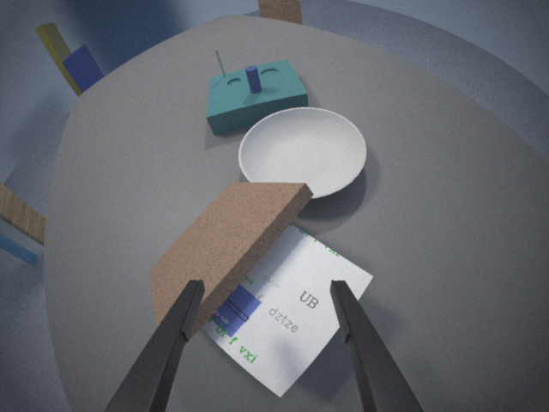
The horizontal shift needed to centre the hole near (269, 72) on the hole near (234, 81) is 7.1 cm.
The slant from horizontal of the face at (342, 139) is 36°.
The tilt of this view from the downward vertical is 32°.
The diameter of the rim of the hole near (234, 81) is 2.8 cm.
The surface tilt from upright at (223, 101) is 90°.
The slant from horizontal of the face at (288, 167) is 0°.
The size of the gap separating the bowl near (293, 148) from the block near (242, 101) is 1.9 cm.
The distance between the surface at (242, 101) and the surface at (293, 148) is 12.2 cm.
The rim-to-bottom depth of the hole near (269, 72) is 0.5 cm.
